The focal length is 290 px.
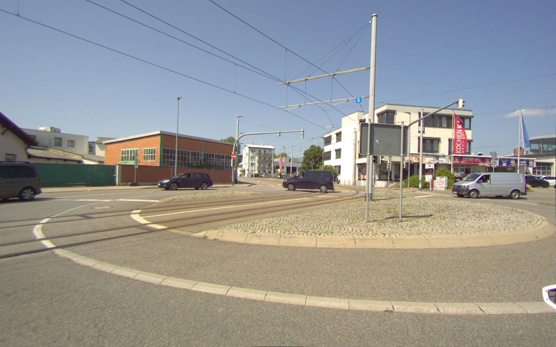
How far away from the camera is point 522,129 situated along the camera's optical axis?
90.9 feet

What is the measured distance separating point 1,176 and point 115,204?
5.64 meters

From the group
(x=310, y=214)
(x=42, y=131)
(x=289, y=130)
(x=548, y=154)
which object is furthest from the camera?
(x=42, y=131)

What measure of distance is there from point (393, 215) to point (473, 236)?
99.9 inches

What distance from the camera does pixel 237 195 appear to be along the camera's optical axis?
17.6m

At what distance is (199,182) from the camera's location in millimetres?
24994

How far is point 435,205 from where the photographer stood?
11.7 metres

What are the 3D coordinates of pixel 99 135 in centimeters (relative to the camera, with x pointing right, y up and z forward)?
(-4955, 1051, 7813)

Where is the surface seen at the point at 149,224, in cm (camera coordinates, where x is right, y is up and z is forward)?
(-360, -131, 784)

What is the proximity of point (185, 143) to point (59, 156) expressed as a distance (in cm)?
2412

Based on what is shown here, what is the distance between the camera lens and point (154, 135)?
3237 centimetres

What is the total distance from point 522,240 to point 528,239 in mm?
343

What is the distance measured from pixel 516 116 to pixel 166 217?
33642 millimetres

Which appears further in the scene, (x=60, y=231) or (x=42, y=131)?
(x=42, y=131)

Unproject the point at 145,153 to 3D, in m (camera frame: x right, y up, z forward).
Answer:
(-19.03, 2.97, 40.17)

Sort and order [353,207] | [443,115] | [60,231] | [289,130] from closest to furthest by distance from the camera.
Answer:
[60,231] → [353,207] → [289,130] → [443,115]

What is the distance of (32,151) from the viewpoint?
4057 cm

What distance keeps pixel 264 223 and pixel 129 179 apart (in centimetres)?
2451

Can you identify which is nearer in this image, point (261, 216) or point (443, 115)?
point (261, 216)

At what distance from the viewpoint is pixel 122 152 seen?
36.2 meters

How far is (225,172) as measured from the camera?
125 ft

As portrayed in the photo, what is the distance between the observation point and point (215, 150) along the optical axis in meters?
39.0

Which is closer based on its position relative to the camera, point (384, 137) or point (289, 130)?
point (384, 137)
